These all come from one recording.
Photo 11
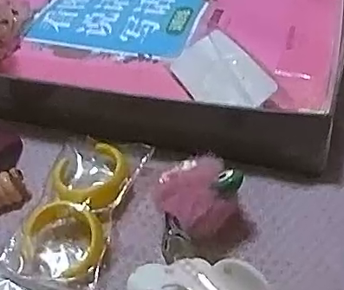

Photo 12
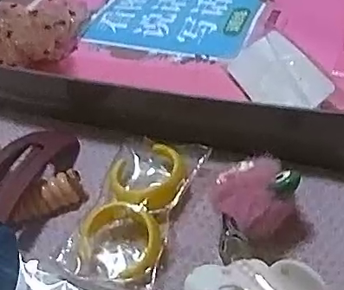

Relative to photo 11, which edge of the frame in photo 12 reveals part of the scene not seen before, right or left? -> Left.
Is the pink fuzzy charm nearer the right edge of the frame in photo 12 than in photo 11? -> Yes.
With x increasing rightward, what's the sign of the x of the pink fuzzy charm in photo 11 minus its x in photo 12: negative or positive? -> Negative.
